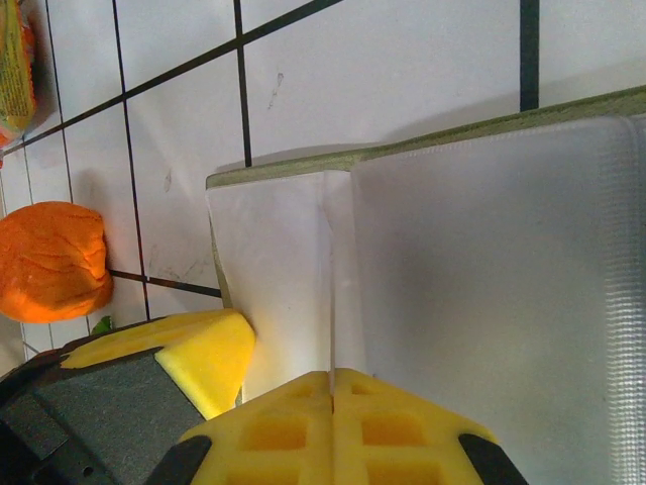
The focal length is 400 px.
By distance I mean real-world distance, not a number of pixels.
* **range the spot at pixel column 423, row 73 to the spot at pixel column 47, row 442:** 15.2 cm
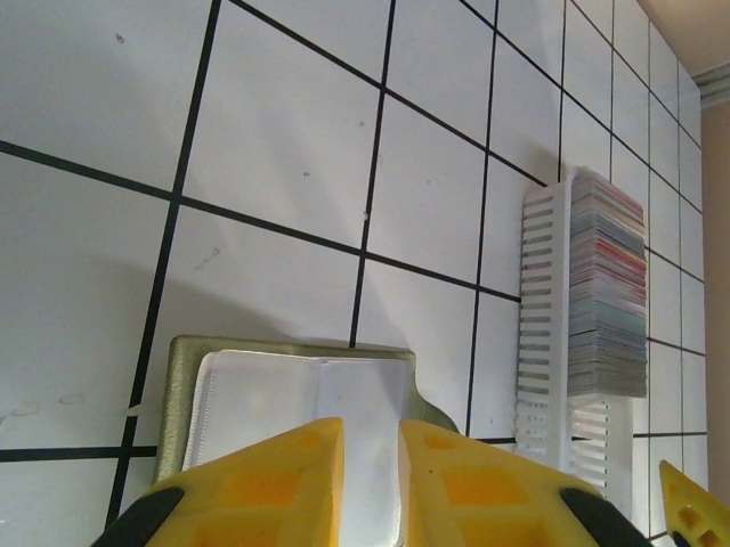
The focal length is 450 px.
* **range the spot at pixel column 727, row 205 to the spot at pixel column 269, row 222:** 73.4 cm
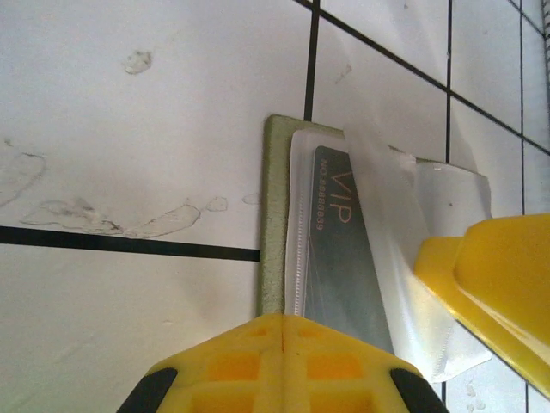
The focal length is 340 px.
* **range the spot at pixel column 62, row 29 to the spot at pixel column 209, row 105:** 4.2 cm
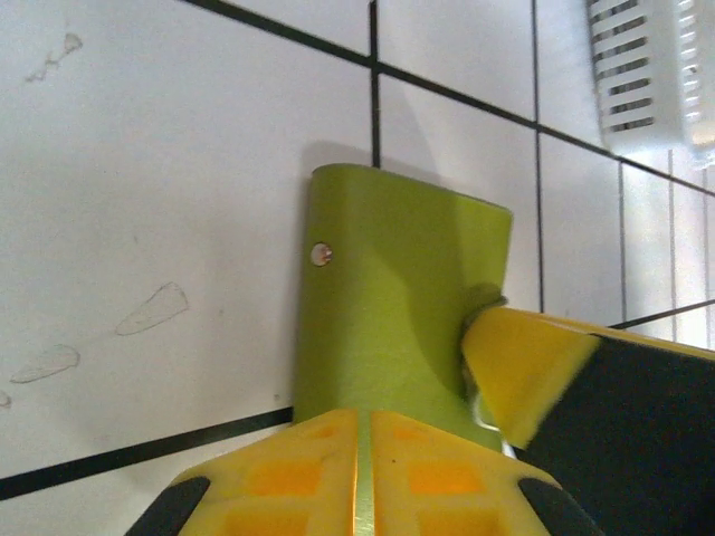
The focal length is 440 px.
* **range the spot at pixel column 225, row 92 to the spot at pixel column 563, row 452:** 11.5 cm
